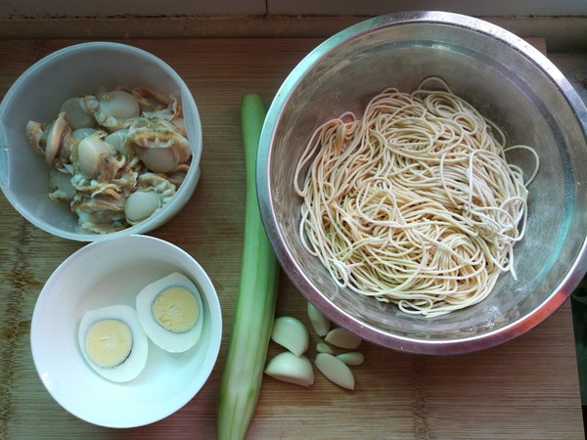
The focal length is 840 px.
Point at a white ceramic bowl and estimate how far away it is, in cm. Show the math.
Pixel: (111, 288)
Endpoints: (114, 242), (124, 425)
Span in the image = sqrt((124 - 114)**2 + (425 - 242)**2) = 183 px
True span ~ 11.7 cm
Distance = focal length * true span / span in the image = 840 * 11.7 / 183 = 53.7 cm
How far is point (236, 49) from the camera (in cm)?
58.9
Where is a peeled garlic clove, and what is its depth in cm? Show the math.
Pixel: (291, 369)
Endpoints: (267, 364), (313, 374)
Span in the image = sqrt((313 - 267)**2 + (374 - 364)**2) = 47 px
True span ~ 3.0 cm
Distance = focal length * true span / span in the image = 840 * 3.0 / 47 = 53.6 cm
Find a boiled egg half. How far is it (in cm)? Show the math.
Pixel: (171, 312)
Endpoints: (162, 278), (181, 352)
Span in the image = sqrt((181 - 162)**2 + (352 - 278)**2) = 76 px
True span ~ 5.0 cm
Distance = focal length * true span / span in the image = 840 * 5.0 / 76 = 55.3 cm
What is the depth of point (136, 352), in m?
0.546
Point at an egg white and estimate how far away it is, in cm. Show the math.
Pixel: (158, 330)
Endpoints: (158, 280), (179, 352)
Span in the image = sqrt((179 - 158)**2 + (352 - 280)**2) = 75 px
True span ~ 4.9 cm
Distance = focal length * true span / span in the image = 840 * 4.9 / 75 = 54.9 cm
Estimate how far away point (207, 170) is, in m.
0.578
